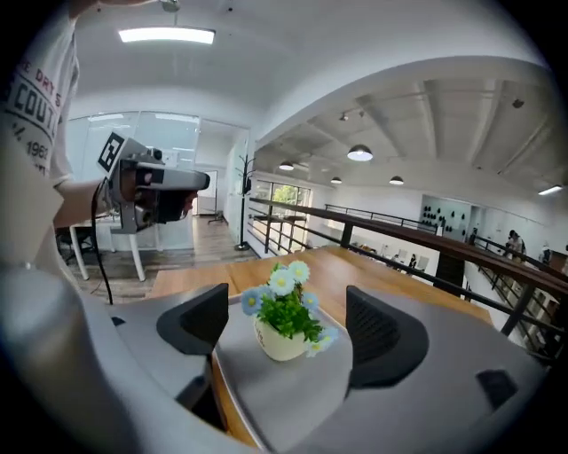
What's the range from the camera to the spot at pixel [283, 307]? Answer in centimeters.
The spot at pixel [283, 307] sits about 18.5cm away.
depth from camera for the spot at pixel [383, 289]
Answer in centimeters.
That's 43.2cm.
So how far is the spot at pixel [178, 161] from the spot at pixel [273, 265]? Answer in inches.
Estimated: 97.1in.
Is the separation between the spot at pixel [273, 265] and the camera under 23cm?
No
